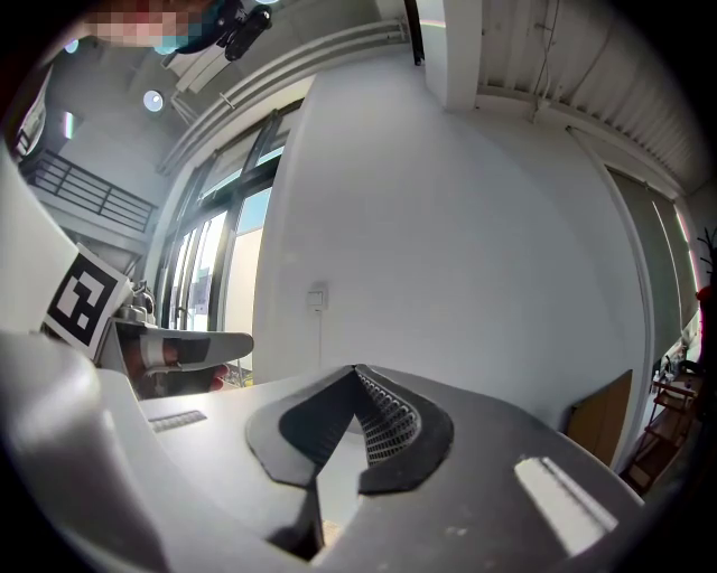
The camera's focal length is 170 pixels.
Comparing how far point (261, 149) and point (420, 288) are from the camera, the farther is point (261, 149).
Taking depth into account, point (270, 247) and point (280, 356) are 557mm apart.
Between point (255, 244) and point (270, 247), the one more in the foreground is point (270, 247).
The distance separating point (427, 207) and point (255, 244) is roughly 1370mm.
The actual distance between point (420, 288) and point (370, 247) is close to 257mm.
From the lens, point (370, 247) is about 681mm away.
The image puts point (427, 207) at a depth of 640mm.
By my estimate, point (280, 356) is 706mm from the camera.
